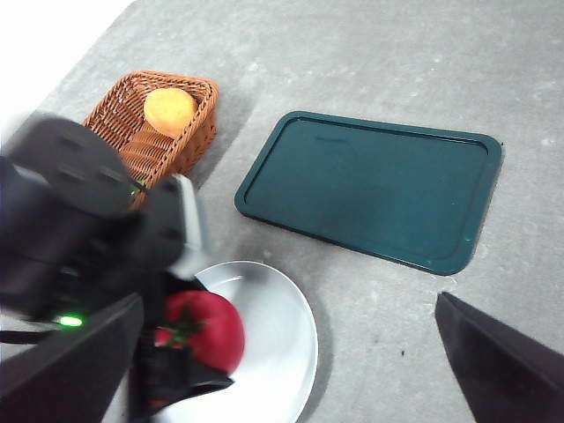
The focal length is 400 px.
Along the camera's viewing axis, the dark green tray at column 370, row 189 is 43 cm out.
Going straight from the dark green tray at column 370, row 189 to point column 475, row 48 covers 24 cm.
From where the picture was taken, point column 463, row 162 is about 41 cm away.
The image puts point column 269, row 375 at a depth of 36 cm.
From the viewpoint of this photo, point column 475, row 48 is 49 cm away.
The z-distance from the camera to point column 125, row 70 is 73 cm.
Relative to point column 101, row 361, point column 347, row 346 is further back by 26 cm.
